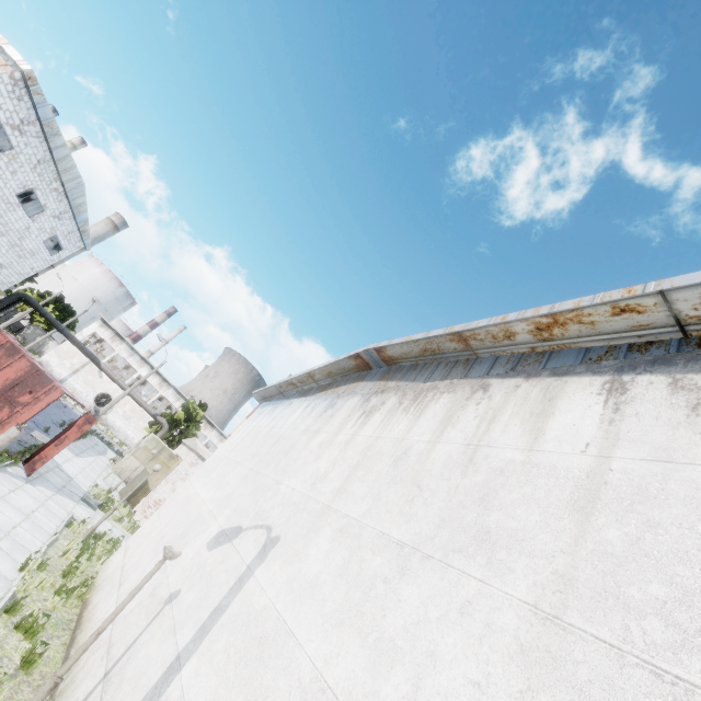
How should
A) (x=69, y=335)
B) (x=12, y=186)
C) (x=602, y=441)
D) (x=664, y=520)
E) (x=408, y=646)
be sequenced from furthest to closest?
(x=69, y=335) → (x=12, y=186) → (x=602, y=441) → (x=408, y=646) → (x=664, y=520)

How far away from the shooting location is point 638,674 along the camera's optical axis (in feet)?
6.39

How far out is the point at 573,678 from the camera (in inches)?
82.9

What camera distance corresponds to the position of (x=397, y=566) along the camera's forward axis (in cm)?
362

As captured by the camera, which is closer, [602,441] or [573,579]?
[573,579]

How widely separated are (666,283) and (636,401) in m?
1.17

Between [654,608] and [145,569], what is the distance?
10.3m

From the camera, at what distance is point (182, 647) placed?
5.03m

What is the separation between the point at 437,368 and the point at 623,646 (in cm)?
473

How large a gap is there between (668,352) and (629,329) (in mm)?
432

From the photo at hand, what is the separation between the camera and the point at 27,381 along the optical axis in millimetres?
14961

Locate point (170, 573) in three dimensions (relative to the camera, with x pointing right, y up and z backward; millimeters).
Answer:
(-3819, -4725, -7430)

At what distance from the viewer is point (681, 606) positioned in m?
2.04

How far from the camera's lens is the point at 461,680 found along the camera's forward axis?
2473 millimetres

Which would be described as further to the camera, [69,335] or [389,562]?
[69,335]

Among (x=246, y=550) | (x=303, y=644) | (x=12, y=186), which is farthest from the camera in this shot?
(x=12, y=186)

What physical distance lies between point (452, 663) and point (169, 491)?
23.0 meters

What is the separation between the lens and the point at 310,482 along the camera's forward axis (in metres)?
6.40

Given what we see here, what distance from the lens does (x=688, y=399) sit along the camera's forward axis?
297 centimetres

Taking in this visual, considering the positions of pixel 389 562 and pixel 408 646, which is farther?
pixel 389 562

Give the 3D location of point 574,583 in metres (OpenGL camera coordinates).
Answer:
(1.59, -1.65, -2.48)

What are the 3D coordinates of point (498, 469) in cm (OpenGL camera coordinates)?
(158, -127, -373)

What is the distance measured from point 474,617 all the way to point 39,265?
37.8 meters
